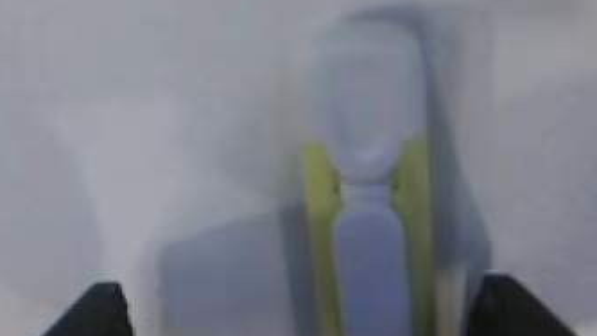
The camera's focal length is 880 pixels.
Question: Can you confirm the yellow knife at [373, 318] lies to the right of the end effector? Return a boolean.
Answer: True

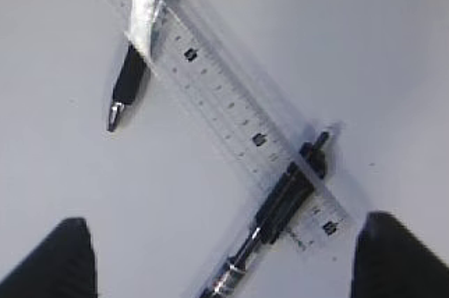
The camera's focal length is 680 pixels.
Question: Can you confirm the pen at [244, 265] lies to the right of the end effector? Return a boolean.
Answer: True

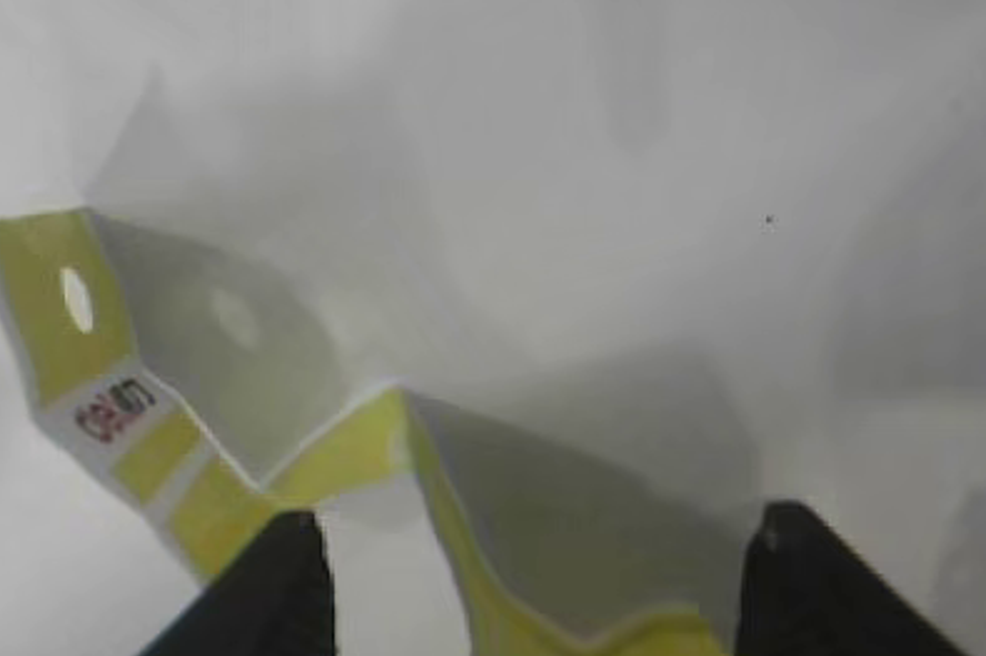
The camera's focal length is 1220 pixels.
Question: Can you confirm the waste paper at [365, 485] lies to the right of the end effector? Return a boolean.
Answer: False

